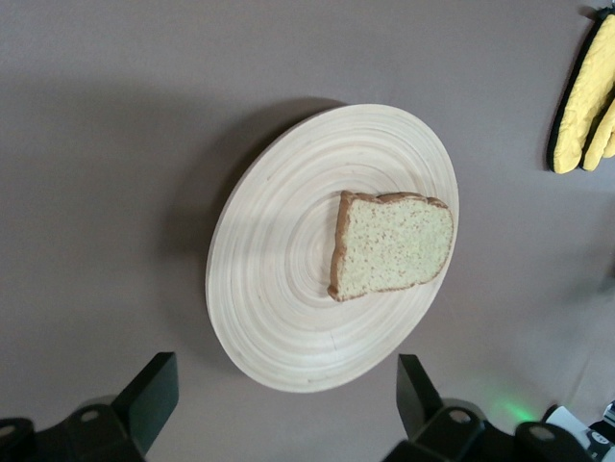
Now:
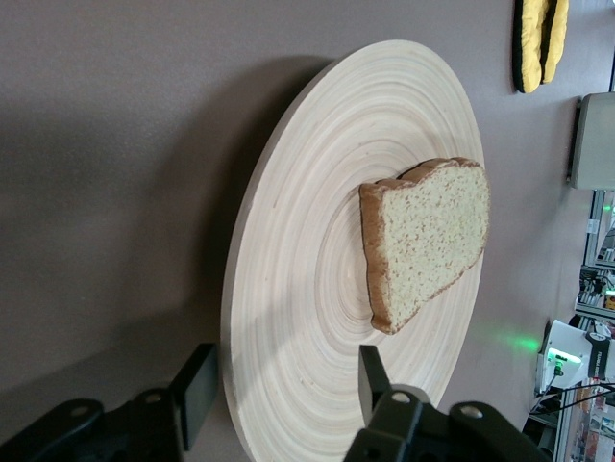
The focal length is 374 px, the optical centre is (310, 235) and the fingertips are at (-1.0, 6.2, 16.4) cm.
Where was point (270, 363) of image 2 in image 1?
[239, 265]
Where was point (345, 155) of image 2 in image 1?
[333, 167]
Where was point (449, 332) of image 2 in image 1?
[393, 328]
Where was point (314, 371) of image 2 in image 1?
[271, 295]
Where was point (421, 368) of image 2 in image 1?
[359, 342]
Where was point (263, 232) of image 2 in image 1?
[256, 190]
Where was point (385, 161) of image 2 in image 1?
[369, 181]
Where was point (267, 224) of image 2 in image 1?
[260, 187]
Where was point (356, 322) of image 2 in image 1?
[315, 283]
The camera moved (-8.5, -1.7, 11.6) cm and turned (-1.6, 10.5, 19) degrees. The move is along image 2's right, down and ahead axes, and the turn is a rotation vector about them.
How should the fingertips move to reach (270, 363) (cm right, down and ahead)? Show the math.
Same point in image 1: (239, 265)
Lens distortion: small
With the camera's turn undone = (239, 265) rotated by (1.6, -10.5, -19) degrees = (179, 290)
Disparity in x = 179 - 270 = -91 px
Pixels from centre = 179 - 310 = -131 px
Depth = (focal length * move right - pixels from centre * move ahead) / disparity = (374 * (-8.5) - (-131) * 11.6) / (-91) = (-3179 - (-1519.6)) / (-91) = -1659.4 / (-91) = 18.2 cm
Right of the camera = (x - centre x) * depth / focal length = (270 - 310) * 18.2 / 374 = -1.9 cm
Down from the camera = (y - centre y) * depth / focal length = (363 - 235) * 18.2 / 374 = 6.2 cm
Offset = (right, down, depth) - fingertips = (-1.9, 6.2, 18.2) - (-1.0, 6.2, 16.4) = (-0.9, 0.0, 1.8) cm
Would closing now pinch that exact spot? no
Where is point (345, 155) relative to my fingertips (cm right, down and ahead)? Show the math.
Same point in image 1: (333, 167)
Lens distortion: small
With the camera's turn undone = (333, 167) rotated by (1.6, -10.5, -19) degrees = (240, 163)
Disparity in x = 240 - 345 = -105 px
Pixels from centre = 240 - 310 = -70 px
Depth = (focal length * move right - pixels from centre * move ahead) / disparity = (374 * (-8.5) - (-70) * 11.6) / (-105) = (-3179 - (-812)) / (-105) = -2367 / (-105) = 22.5 cm
Right of the camera = (x - centre x) * depth / focal length = (345 - 310) * 22.5 / 374 = 2.1 cm
Down from the camera = (y - centre y) * depth / focal length = (155 - 235) * 22.5 / 374 = -4.8 cm
Offset = (right, down, depth) - fingertips = (2.1, -4.8, 22.5) - (-1.0, 6.2, 16.4) = (3.1, -11.0, 6.1) cm
Would closing now pinch that exact spot? no
